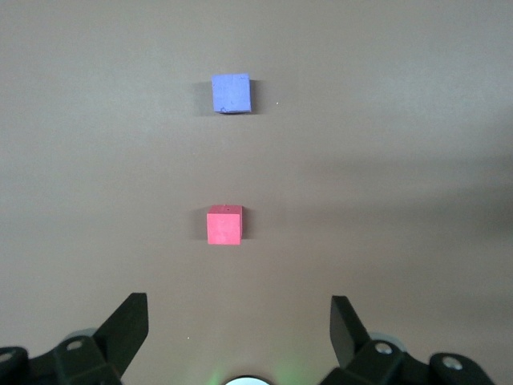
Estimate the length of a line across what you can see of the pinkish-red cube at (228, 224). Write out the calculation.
True size ≈ 6.3 cm
Endpoints: (207, 224), (241, 224)
Size in pixels = 241 − 207 = 34 px
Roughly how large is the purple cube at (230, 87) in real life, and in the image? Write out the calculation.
True size ≈ 6.2 cm
Endpoints: (230, 73), (232, 112)
Size in pixels = √((232 − 230)² + (112 − 73)²) = 39 px
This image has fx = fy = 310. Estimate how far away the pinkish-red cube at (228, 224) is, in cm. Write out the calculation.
Distance from the camera = focal length × true size / size in pixels = 310 × 6.3 / 34 = 57.4 cm
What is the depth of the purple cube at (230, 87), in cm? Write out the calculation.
Distance from the camera = focal length × true size / size in pixels = 310 × 6.2 / 39 = 49.3 cm
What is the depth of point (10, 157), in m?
0.60
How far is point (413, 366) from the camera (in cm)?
10.3
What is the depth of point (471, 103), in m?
0.57
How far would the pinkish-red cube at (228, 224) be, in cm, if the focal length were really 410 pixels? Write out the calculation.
Distance from the camera = focal length × true size / size in pixels = 410 × 6.3 / 34 = 76.0 cm
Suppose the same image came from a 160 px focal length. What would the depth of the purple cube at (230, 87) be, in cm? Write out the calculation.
Distance from the camera = focal length × true size / size in pixels = 160 × 6.2 / 39 = 25.4 cm
